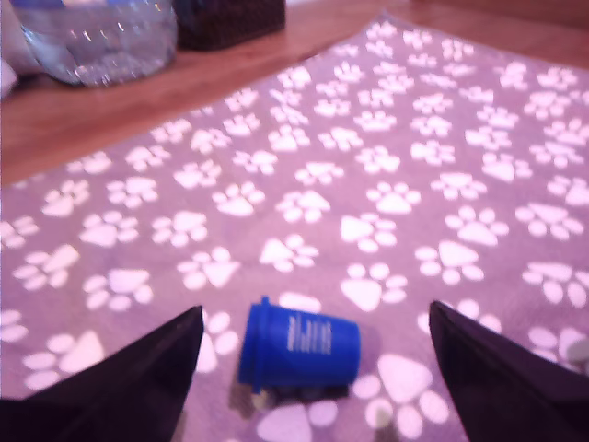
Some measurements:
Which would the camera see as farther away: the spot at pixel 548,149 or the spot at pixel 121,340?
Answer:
The spot at pixel 548,149.
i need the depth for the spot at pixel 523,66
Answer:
404mm.
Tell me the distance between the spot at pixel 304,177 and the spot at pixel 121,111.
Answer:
199mm.
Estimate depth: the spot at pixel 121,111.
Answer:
376mm.
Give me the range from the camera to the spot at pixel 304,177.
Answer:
281mm.
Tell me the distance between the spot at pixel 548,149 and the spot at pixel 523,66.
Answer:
153mm.
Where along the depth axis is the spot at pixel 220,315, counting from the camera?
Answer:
195mm.
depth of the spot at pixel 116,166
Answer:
303mm.
